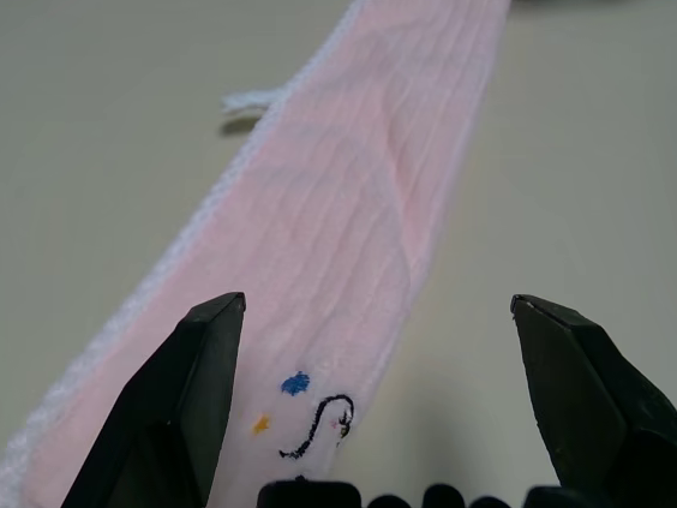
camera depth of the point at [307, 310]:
0.200 meters.
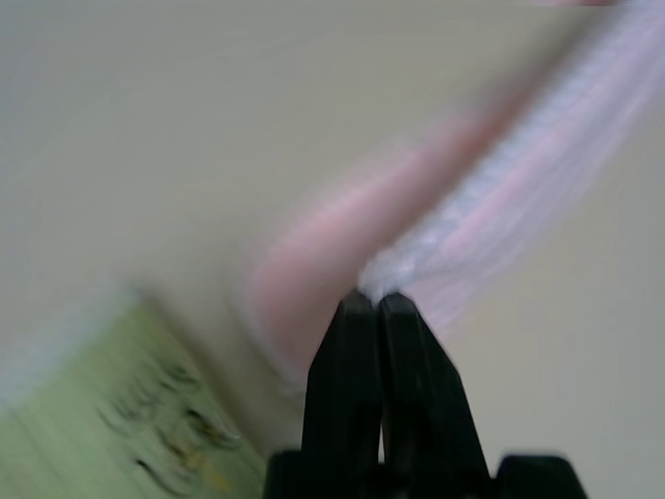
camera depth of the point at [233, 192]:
0.264 meters.
